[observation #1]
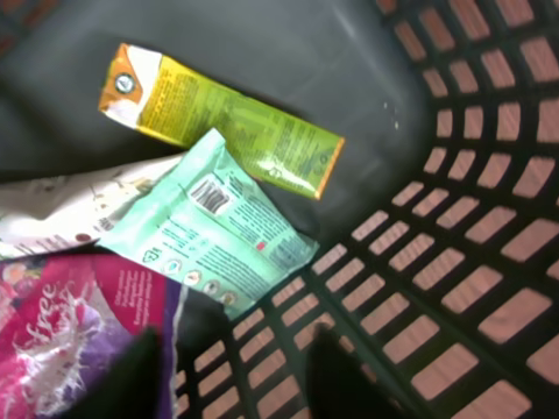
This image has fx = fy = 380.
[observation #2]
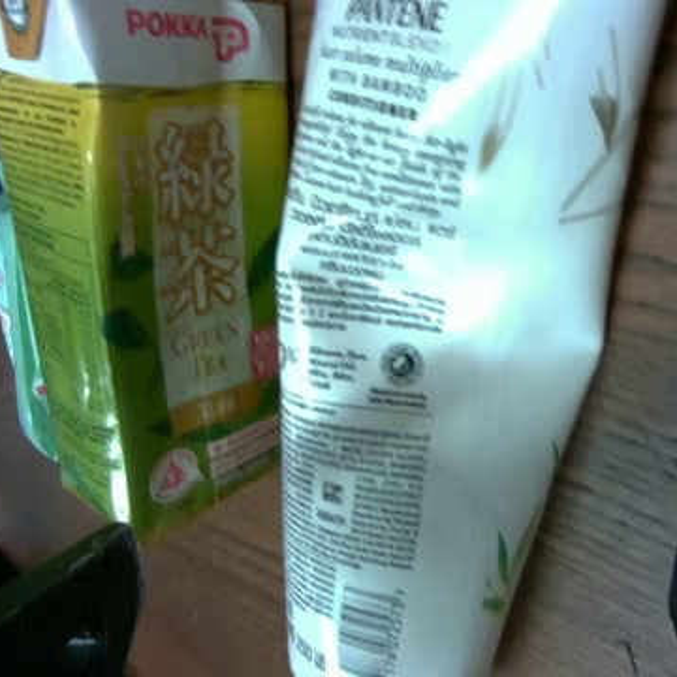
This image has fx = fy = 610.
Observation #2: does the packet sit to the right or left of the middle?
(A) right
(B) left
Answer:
(A)
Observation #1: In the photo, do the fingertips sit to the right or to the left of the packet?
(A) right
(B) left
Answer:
(A)
